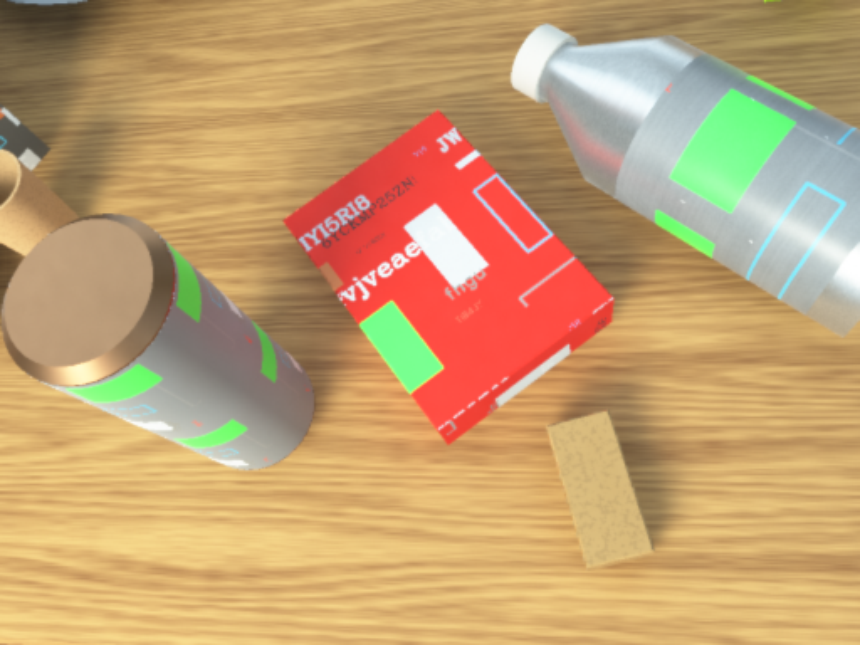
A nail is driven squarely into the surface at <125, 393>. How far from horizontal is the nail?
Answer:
0 deg.
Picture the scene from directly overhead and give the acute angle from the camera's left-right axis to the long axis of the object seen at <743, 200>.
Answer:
41 deg.
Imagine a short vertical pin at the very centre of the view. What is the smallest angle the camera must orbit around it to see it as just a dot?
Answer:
23 deg.
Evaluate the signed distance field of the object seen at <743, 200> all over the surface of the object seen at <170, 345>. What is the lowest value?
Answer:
14.2 cm.
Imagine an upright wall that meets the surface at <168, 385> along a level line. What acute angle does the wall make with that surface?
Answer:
0 deg.
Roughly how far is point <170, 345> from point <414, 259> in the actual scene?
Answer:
12.6 cm.
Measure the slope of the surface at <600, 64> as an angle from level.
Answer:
32 deg.
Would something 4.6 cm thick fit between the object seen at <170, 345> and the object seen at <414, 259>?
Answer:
No.
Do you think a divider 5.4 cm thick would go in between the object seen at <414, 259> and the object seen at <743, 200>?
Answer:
No.
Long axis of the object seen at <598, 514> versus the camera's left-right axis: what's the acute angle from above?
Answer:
77 deg.
